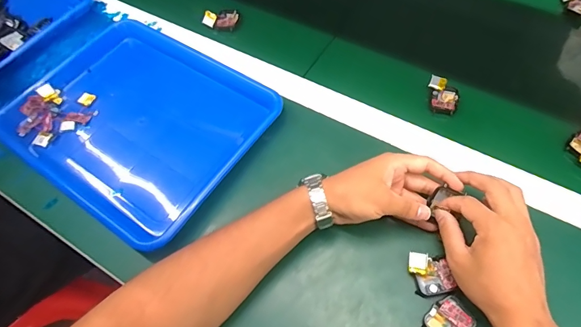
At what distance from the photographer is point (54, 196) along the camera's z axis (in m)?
0.503

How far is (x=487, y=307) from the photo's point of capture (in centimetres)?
32.2

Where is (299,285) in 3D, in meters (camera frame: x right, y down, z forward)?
(0.011, 0.127, 0.410)

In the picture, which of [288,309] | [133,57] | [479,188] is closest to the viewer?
[479,188]

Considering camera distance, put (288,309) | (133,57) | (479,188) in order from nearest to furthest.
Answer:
(479,188) < (288,309) < (133,57)

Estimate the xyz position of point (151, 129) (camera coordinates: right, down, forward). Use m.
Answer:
(-0.178, -0.046, 0.522)

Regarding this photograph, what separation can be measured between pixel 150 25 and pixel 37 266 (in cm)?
43.1

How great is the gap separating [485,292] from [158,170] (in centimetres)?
39.3

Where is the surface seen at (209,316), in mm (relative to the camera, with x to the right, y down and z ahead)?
(-73, 139, 369)

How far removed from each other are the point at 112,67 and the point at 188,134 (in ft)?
0.581

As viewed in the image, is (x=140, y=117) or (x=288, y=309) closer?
(x=288, y=309)

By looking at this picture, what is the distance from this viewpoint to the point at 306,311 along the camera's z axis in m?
0.399

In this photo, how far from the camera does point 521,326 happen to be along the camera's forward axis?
0.999ft

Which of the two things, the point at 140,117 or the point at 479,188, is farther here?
the point at 140,117

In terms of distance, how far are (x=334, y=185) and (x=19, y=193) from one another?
413mm

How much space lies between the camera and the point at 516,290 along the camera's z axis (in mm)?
312

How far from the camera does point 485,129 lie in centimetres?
47.2

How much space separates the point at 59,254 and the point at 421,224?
599mm

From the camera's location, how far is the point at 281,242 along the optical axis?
1.274 ft

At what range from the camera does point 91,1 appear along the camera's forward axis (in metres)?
0.660

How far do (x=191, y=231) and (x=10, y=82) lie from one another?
39.1 cm

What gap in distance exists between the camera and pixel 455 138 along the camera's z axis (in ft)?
1.552

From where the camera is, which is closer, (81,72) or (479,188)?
(479,188)
